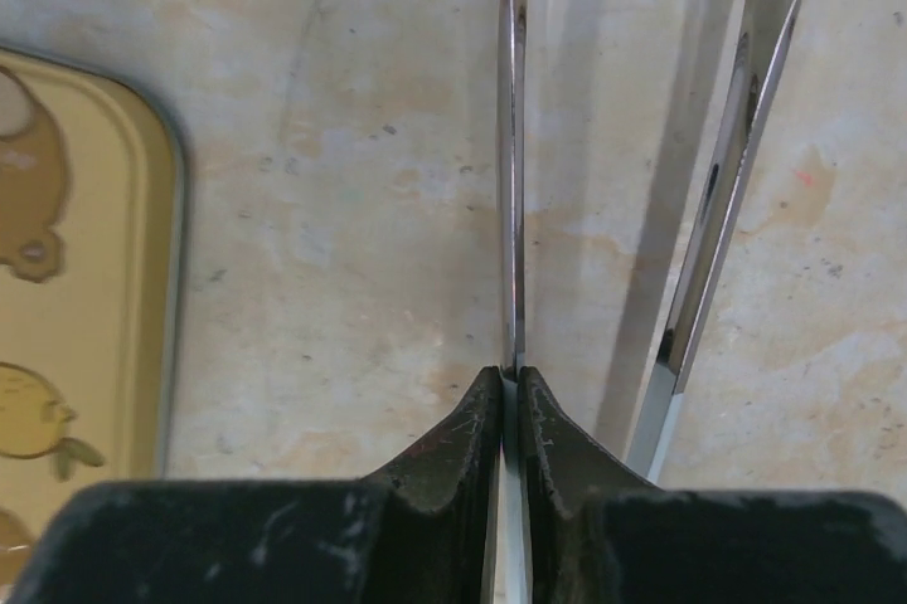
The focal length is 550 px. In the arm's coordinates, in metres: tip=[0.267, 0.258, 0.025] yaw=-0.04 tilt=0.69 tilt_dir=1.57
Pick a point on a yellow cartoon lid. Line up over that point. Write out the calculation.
Yellow cartoon lid: pixel (86, 162)
Going straight down, the gripper lands at: (512, 369)
Error right in the image ≈ -0.102 m
Error up in the image ≈ 0.056 m
Image right, in the arm's axes = (cos(yaw), sin(yaw)) = (cos(-0.04), sin(-0.04)) = (0.999, -0.040)
Image up, in the arm's axes = (-sin(yaw), cos(yaw)) = (0.040, 0.999)
Move = error right × image right + error up × image up = -0.102 × (0.999, -0.040) + 0.056 × (0.040, 0.999) = (-0.100, 0.060) m
Target = tip + move = (0.267, 0.258) + (-0.100, 0.060) = (0.167, 0.318) m
Length of the move = √((-0.100)² + 0.060²) = 0.117 m
Lined up before moving (within 0.02 m)? 0.117 ≥ 0.02, so no
